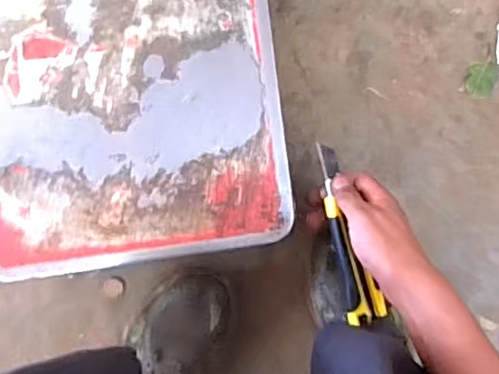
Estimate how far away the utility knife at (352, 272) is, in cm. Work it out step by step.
Edge pixels: (316, 144), (378, 319)
Physical span across the line of sight ≈ 17.8 cm
Span in the image = sqrt((378 - 316)^2 + (319 - 144)^2) = 186 px
Focal length ≈ 570 px
Depth = focal length * physical span / span in the image = 570 * 17.8 / 186 = 54.5 cm
